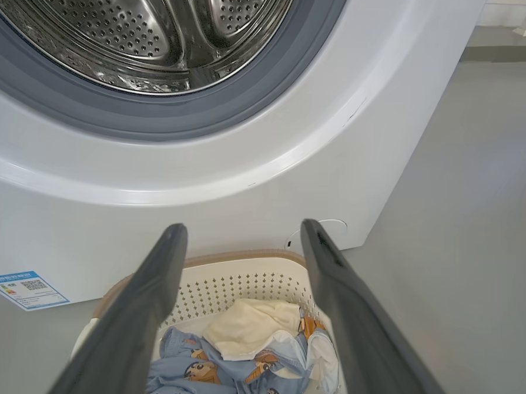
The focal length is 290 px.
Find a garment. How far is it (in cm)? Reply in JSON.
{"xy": [238, 333], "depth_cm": 38.9}
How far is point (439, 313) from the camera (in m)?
0.438
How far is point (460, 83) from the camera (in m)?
1.000
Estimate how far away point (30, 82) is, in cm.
21.9
